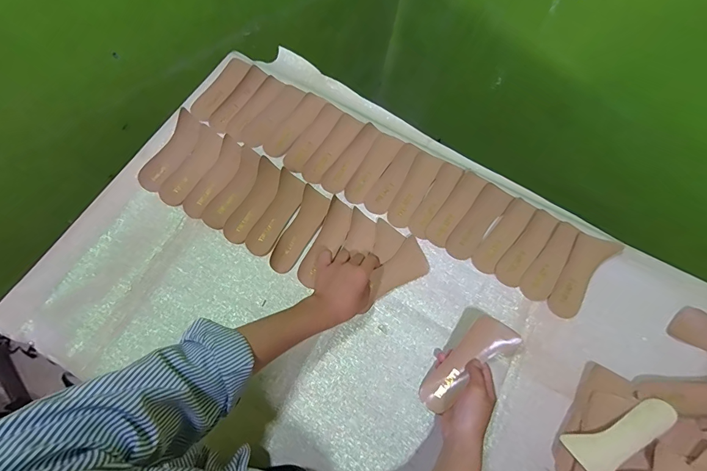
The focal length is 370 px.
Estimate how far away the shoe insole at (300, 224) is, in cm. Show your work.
Edges: (320, 192), (279, 272)
Actual size: about 14.3 cm
Size in pixels = sqrt((320 - 279)^2 + (272 - 192)^2) = 90 px
Depth = focal length * actual size / size in pixels = 370 * 14.3 / 90 = 58.8 cm
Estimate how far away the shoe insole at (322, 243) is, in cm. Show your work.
Edges: (345, 203), (306, 286)
Actual size: about 14.5 cm
Size in pixels = sqrt((345 - 306)^2 + (286 - 203)^2) = 92 px
Depth = focal length * actual size / size in pixels = 370 * 14.5 / 92 = 58.3 cm
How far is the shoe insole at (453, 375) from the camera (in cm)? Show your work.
Edges: (496, 318), (438, 414)
Actual size: about 15.1 cm
Size in pixels = sqrt((496 - 438)^2 + (414 - 318)^2) = 112 px
Depth = focal length * actual size / size in pixels = 370 * 15.1 / 112 = 49.9 cm
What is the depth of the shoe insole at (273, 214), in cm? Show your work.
Edges: (296, 177), (255, 255)
Actual size: about 14.6 cm
Size in pixels = sqrt((296 - 255)^2 + (255 - 177)^2) = 88 px
Depth = focal length * actual size / size in pixels = 370 * 14.6 / 88 = 61.4 cm
